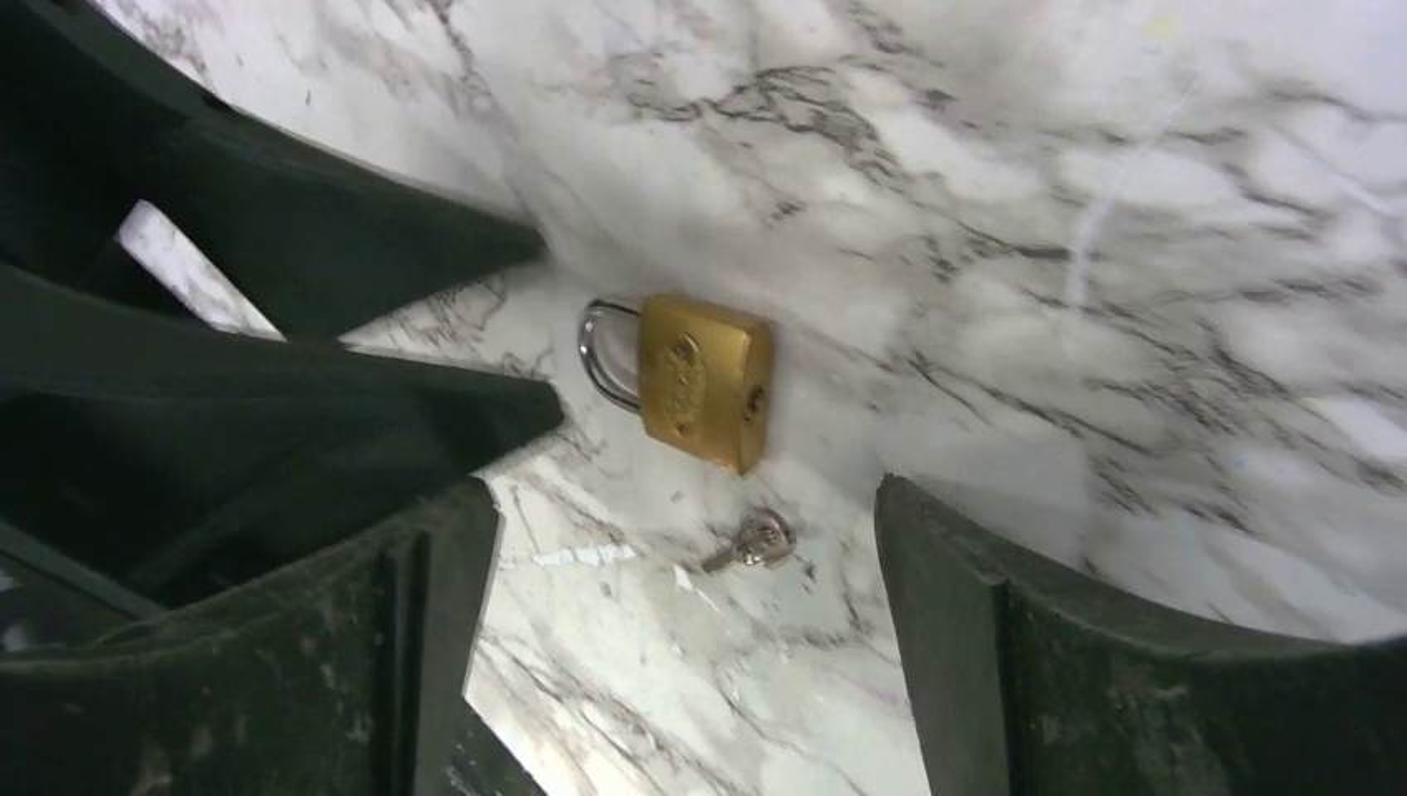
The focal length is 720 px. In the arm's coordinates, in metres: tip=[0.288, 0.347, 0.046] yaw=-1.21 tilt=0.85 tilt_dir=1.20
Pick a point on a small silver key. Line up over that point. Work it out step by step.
Small silver key: pixel (764, 543)
Going straight down, the gripper lands at: (743, 461)
Error right in the picture ≈ 0.000 m
Error up in the picture ≈ -0.027 m
Picture right, in the arm's axes = (cos(yaw), sin(yaw)) = (cos(-1.21), sin(-1.21)) = (0.353, -0.936)
Picture up, in the arm's axes = (-sin(yaw), cos(yaw)) = (0.936, 0.353)
Move = error right · picture right + error up · picture up = 0.000 · (0.353, -0.936) + (-0.027) · (0.936, 0.353) = (-0.025, -0.010) m
Goal = tip + move = (0.288, 0.347) + (-0.025, -0.010) = (0.263, 0.337) m
Distance to move = √((-0.025)² + (-0.010)²) = 0.027 m
Lined up before the move (within 0.02 m)? 0.027 ≥ 0.02, so no
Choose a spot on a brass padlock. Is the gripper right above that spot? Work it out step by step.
Brass padlock: pixel (701, 398)
Going straight down, the gripper lands at: (743, 461)
Error right in the picture ≈ -0.009 m
Error up in the picture ≈ 0.014 m
Picture right, in the arm's axes = (cos(yaw), sin(yaw)) = (cos(-1.21), sin(-1.21)) = (0.353, -0.936)
Picture up, in the arm's axes = (-sin(yaw), cos(yaw)) = (0.936, 0.353)
Move = error right · picture right + error up · picture up = -0.009 · (0.353, -0.936) + 0.014 · (0.936, 0.353) = (0.010, 0.013) m
Goal = tip + move = (0.288, 0.347) + (0.010, 0.013) = (0.298, 0.360) m
Distance to move = √(0.010² + 0.013²) = 0.016 m
Lined up (within 0.02 m)? 0.016 < 0.02, so yes
